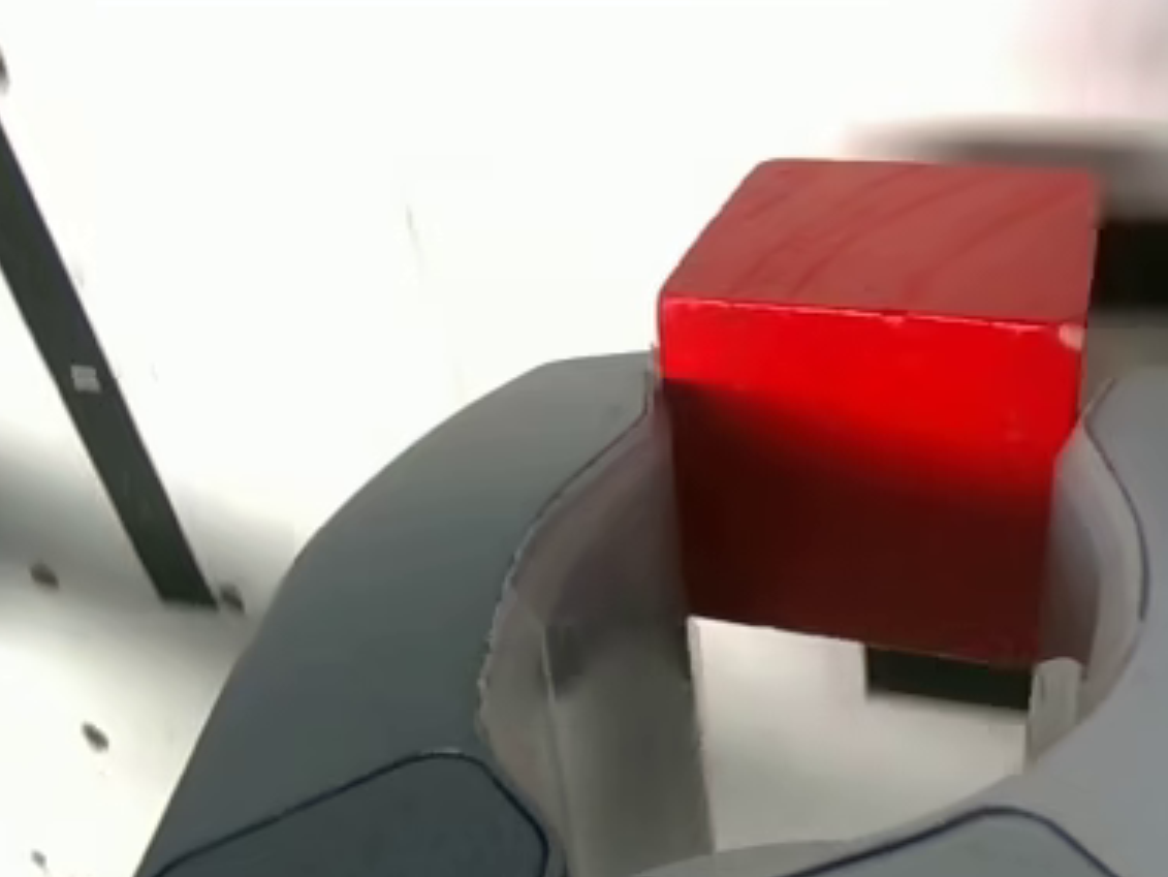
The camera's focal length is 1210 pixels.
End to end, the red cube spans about five centimetres.
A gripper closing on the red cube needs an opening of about four centimetres.
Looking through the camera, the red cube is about eleven centimetres away.
